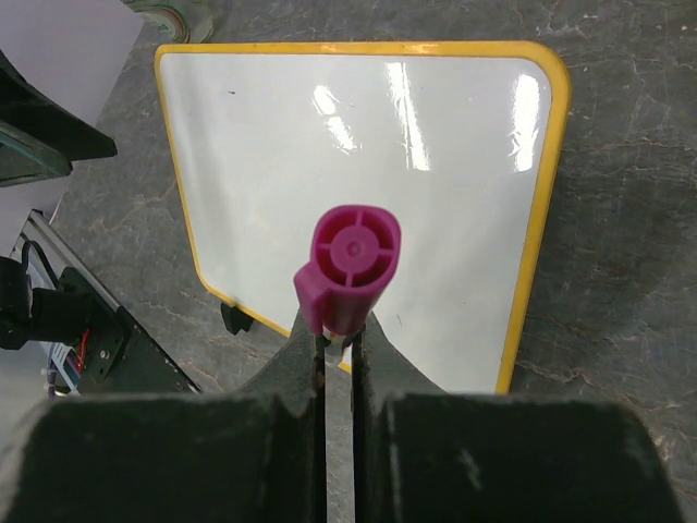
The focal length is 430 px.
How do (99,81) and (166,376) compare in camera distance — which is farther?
(99,81)

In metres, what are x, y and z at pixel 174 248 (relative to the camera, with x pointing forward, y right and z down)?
(0.486, -0.196, -0.015)

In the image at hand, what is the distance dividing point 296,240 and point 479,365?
14.0cm

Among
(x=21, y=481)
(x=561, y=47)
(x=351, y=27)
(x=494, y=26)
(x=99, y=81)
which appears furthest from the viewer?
(x=99, y=81)

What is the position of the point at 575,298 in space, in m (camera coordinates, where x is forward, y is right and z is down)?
(0.261, 0.141, 0.022)

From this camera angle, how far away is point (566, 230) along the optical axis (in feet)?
0.893

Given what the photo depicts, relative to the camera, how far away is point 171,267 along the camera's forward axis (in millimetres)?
480

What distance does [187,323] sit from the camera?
0.444 metres

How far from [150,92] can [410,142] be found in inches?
21.18

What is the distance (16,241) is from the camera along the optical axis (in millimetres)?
725

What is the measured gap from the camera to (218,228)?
13.74 inches

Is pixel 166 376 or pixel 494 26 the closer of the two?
pixel 494 26

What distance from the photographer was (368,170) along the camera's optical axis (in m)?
0.225

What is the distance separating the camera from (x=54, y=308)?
491mm

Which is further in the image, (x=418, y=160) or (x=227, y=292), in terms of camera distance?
(x=227, y=292)

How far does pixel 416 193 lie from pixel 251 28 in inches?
16.26

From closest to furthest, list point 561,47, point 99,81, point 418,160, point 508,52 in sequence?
point 508,52 < point 418,160 < point 561,47 < point 99,81

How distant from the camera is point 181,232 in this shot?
19.16 inches

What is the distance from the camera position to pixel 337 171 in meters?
0.240

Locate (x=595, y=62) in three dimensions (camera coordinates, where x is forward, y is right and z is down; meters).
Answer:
(0.287, 0.169, -0.136)

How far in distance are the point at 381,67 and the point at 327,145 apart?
0.055 metres

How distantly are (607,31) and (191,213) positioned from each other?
34.4 cm

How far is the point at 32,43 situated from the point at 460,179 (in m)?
0.734
